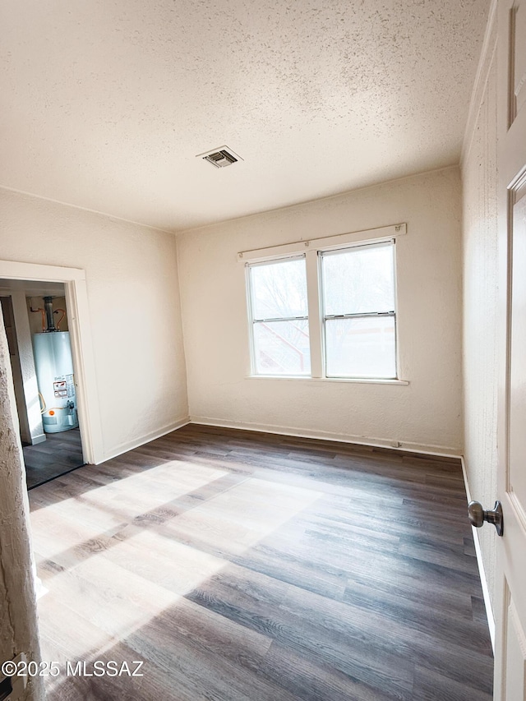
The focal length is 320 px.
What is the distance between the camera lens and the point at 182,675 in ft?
4.36

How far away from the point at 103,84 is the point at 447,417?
3.70 metres

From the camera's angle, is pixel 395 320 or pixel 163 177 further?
pixel 395 320

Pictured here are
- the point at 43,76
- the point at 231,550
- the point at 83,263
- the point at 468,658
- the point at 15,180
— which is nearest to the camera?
the point at 468,658

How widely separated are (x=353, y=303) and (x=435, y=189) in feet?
4.24

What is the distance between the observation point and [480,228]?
181 cm

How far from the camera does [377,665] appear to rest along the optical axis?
133 centimetres

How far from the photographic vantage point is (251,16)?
1373 mm

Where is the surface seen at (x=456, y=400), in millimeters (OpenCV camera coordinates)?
(1881, 487, 3137)

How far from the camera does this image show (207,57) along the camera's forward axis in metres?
1.57

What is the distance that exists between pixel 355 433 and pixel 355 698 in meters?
2.58

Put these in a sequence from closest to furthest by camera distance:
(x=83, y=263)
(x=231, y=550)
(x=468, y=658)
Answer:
(x=468, y=658), (x=231, y=550), (x=83, y=263)

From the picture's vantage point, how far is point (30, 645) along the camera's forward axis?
65cm

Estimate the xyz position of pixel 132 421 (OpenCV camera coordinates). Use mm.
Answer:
(-1608, 882, 3982)

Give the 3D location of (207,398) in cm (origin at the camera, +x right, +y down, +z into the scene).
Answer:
(-81, 70, 469)

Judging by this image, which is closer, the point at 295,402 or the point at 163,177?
the point at 163,177

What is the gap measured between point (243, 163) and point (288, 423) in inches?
114

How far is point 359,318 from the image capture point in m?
3.56

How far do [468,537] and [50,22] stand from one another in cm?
342

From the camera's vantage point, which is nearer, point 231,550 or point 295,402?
point 231,550

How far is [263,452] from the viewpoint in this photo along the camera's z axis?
358cm

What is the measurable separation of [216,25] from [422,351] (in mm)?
2953

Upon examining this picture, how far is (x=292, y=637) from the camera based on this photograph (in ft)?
4.82
